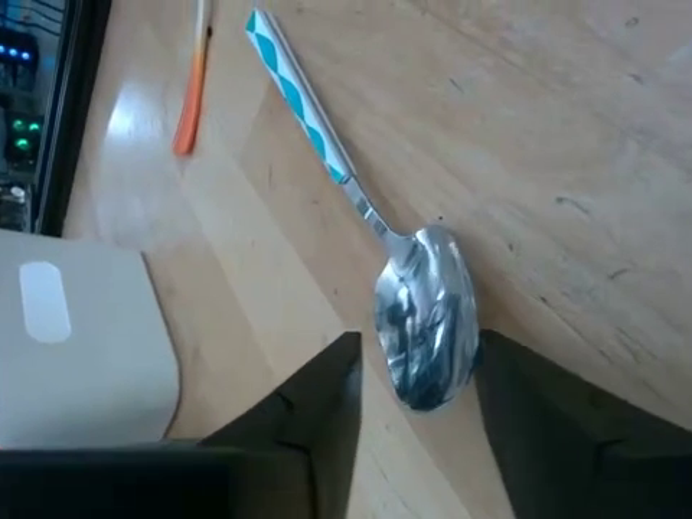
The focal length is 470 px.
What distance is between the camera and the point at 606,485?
0.176 ft

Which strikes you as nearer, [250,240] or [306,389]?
[306,389]

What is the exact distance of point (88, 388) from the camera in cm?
22.9

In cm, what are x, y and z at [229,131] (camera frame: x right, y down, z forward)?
(-5.6, -6.2, 23.1)

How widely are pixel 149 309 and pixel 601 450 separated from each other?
27.6cm

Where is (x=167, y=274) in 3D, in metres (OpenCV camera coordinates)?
(-0.107, 0.009, 0.286)

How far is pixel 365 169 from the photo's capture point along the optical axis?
0.512 ft

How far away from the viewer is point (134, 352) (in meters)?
0.257

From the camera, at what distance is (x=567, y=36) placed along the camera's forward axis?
105mm

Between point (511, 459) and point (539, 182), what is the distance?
6.3cm

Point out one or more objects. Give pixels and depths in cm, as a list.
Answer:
- spoon [424,317]: 10.7 cm

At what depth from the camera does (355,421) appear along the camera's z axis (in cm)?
9.2

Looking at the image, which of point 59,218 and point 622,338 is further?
point 59,218

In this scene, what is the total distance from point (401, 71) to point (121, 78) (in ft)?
1.012

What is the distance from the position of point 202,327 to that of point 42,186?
0.355m

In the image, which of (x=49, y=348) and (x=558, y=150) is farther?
(x=49, y=348)

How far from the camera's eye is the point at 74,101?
435 mm

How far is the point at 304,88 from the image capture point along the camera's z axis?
0.179 metres
